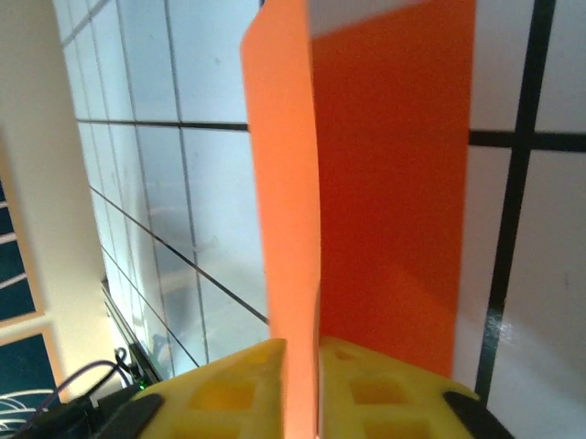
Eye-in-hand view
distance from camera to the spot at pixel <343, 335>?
~14.1 cm
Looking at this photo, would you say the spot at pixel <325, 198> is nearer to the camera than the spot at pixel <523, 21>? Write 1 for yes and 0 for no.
0
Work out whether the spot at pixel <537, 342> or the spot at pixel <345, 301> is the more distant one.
the spot at pixel <345, 301>
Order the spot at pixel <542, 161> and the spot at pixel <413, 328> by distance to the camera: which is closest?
the spot at pixel <542, 161>
